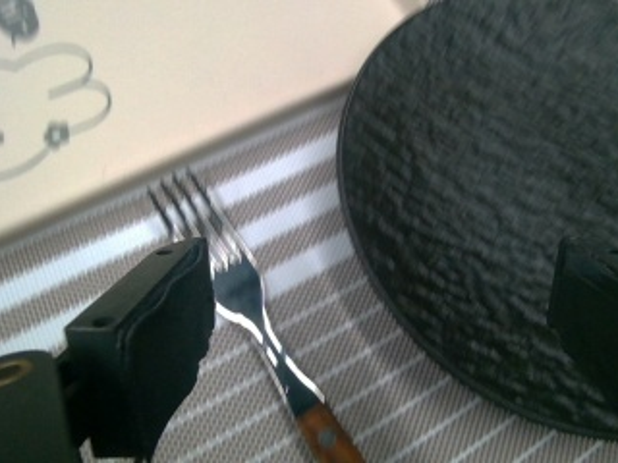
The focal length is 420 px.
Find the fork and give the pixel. (246, 298)
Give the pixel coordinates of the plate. (555, 174)
